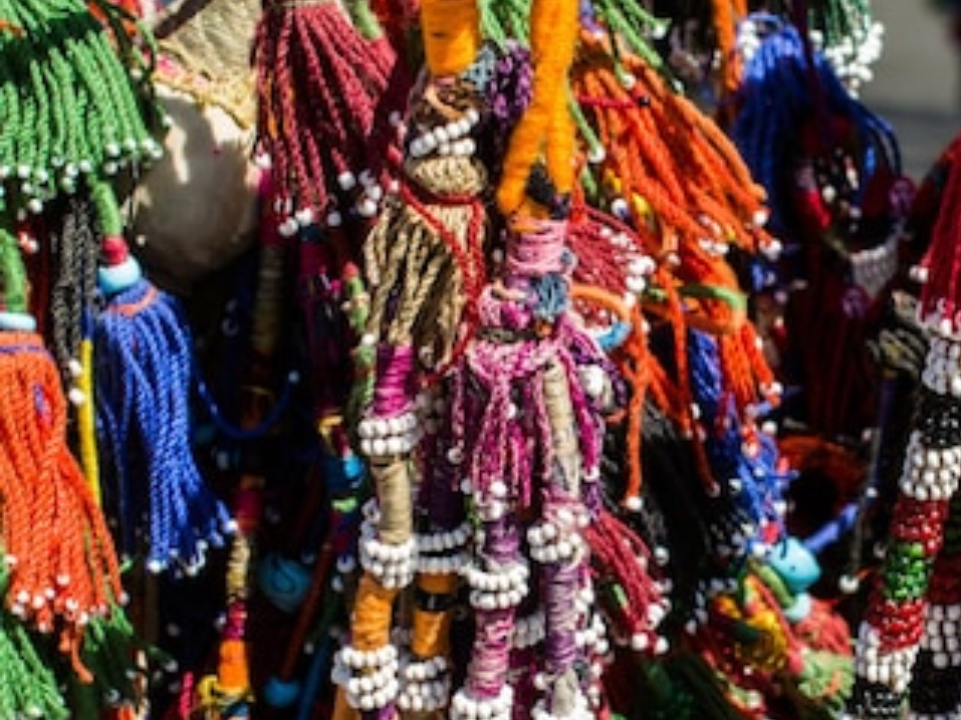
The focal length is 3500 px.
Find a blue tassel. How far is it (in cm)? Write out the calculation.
Position in the image: (149, 426)
Opposite edges: (122, 263), (179, 570)
Size in pixels = sqrt((179 - 122)^2 + (570 - 263)^2) = 312 px
Physical size ≈ 8.9 cm
Depth = focal length * physical size / size in pixels = 3500 * 8.9 / 312 = 99.8 cm
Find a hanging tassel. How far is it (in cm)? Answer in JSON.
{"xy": [305, 34], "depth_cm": 93.7}
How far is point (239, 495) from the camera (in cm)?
104.3
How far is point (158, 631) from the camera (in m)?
1.074
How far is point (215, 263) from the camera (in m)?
1.018
